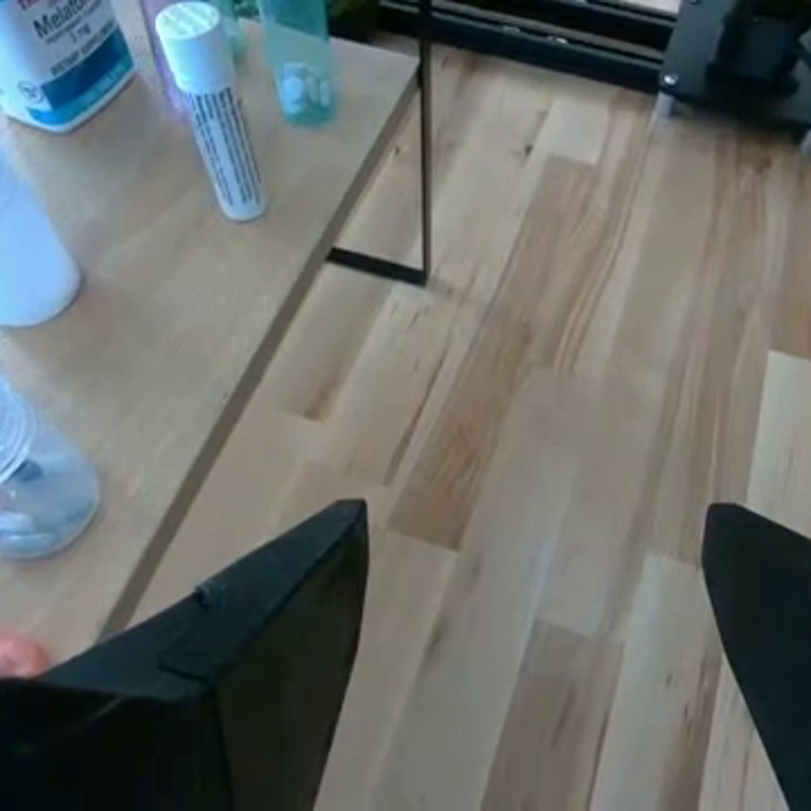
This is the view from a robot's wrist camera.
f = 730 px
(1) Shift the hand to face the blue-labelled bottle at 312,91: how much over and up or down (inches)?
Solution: left 3.1 inches, up 3.0 inches
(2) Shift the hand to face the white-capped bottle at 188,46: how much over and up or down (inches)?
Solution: left 3.8 inches, up 3.3 inches
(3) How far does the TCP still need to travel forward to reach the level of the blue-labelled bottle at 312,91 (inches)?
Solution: about 8.4 inches
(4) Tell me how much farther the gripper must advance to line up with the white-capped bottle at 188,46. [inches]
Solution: about 5.3 inches
